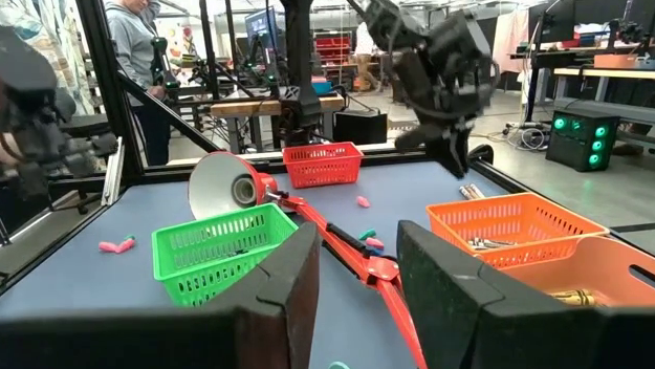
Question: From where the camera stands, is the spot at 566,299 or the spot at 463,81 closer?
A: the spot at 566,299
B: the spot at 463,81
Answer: A

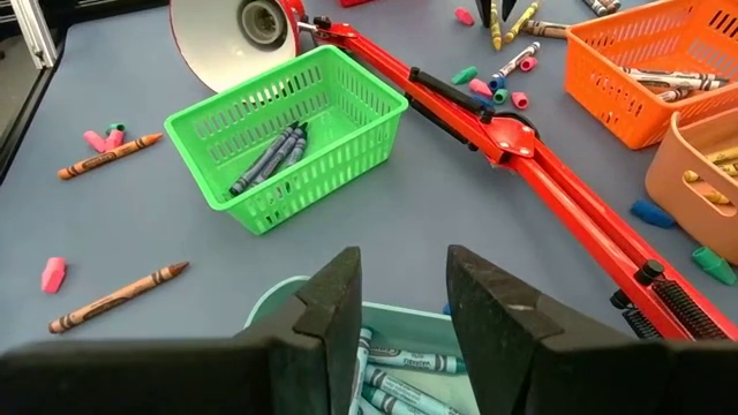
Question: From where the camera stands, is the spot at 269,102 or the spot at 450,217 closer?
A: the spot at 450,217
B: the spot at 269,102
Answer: A

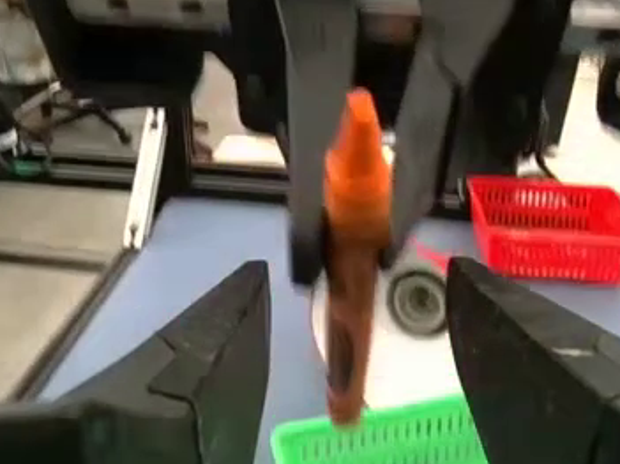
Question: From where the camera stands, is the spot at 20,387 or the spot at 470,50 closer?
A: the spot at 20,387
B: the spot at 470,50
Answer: B

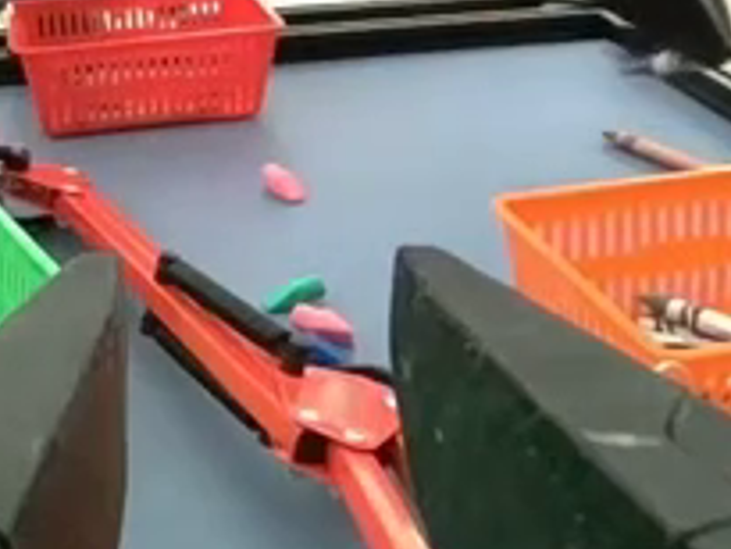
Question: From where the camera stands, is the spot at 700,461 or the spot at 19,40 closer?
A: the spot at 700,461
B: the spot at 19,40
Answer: A

